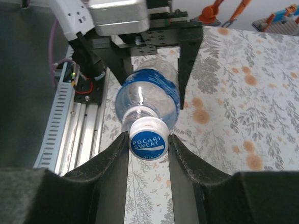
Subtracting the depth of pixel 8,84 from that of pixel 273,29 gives 0.279 m.
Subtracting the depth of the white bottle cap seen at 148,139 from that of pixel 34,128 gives 0.343 m.
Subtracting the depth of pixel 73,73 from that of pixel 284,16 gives 0.189 m.
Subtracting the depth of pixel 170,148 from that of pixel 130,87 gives 0.044 m.
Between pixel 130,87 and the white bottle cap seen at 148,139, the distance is 0.068 m.
